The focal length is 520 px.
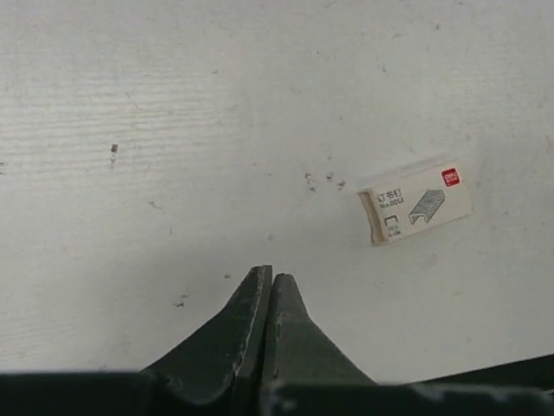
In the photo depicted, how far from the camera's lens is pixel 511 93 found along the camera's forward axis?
28.9 centimetres

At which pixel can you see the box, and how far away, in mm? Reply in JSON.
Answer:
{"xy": [416, 200], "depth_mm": 260}

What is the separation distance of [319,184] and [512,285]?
0.428 ft

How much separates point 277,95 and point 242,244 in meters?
0.08

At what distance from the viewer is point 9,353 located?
23.9 cm

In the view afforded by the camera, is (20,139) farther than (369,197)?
No

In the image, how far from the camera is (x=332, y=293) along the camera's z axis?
0.27 m

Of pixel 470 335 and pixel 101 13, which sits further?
pixel 470 335

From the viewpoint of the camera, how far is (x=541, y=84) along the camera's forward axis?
0.29 meters

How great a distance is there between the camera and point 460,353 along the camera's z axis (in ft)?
0.94

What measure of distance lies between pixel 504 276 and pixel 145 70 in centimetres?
22.5

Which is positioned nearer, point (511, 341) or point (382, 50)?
point (382, 50)

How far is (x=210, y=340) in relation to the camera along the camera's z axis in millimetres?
91

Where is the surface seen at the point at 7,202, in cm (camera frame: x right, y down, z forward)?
(-12.3, -0.2, 23.7)

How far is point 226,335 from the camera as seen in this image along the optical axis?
0.308 feet

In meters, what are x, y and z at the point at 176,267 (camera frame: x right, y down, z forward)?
(-0.049, 0.029, 0.254)

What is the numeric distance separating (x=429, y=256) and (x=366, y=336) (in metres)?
0.06

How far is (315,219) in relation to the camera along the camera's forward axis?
0.27 metres
